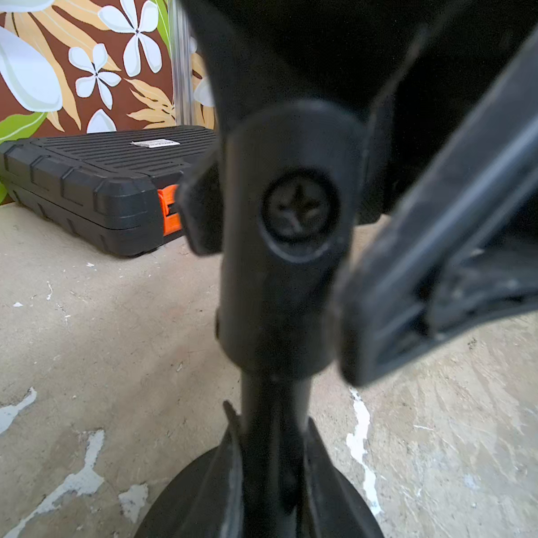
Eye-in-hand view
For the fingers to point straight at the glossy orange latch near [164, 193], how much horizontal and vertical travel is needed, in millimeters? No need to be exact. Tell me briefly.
Jog 118 millimetres to the left and 5 millimetres up.
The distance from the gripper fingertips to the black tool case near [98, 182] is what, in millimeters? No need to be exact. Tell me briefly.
296 millimetres, roughly.
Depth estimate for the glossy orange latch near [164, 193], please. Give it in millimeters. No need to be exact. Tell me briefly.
It's roughly 327 millimetres from the lens.
